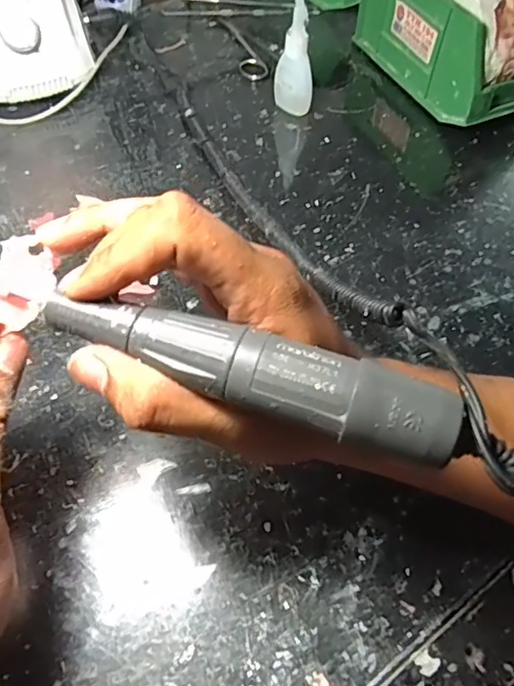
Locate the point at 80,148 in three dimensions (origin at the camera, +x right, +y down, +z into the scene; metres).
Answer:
(-0.136, -0.151, 0.422)

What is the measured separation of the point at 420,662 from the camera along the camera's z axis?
245 millimetres

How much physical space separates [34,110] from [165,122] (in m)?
0.107

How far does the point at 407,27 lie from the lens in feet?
1.458

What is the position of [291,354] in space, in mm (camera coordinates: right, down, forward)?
(11, 3, 178)

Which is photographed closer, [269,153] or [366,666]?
[366,666]

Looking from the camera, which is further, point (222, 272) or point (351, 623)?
point (351, 623)

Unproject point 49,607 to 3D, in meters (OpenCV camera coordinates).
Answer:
(-0.090, 0.115, 0.253)

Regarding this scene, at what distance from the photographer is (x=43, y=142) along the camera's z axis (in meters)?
0.423

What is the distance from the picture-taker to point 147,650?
0.245 metres

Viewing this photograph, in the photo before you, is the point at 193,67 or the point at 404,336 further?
the point at 193,67

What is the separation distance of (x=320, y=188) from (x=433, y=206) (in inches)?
3.30

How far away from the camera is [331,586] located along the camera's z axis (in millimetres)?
259

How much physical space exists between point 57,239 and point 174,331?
0.067 metres

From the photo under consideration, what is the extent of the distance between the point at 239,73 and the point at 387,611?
1.408ft

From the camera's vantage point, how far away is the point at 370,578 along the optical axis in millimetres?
260

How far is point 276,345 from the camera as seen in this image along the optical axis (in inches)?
7.08

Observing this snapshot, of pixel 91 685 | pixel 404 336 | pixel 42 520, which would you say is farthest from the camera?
pixel 404 336

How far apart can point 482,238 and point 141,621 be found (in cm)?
31.1

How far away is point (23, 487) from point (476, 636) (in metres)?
0.221

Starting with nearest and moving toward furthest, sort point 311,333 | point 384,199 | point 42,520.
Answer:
1. point 311,333
2. point 42,520
3. point 384,199

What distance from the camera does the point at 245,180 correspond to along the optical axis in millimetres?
404

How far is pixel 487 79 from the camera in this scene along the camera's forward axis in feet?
1.338
